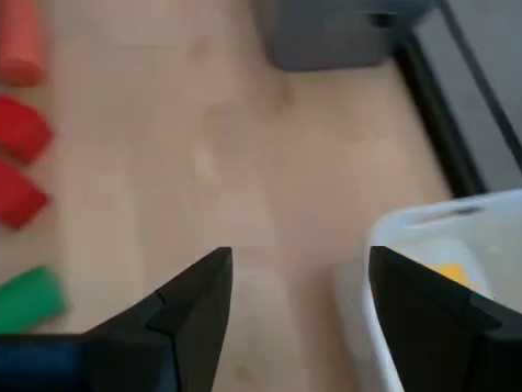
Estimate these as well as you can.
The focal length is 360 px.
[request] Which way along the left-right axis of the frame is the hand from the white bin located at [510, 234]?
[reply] left
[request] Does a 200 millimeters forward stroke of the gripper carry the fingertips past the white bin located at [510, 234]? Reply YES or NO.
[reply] YES
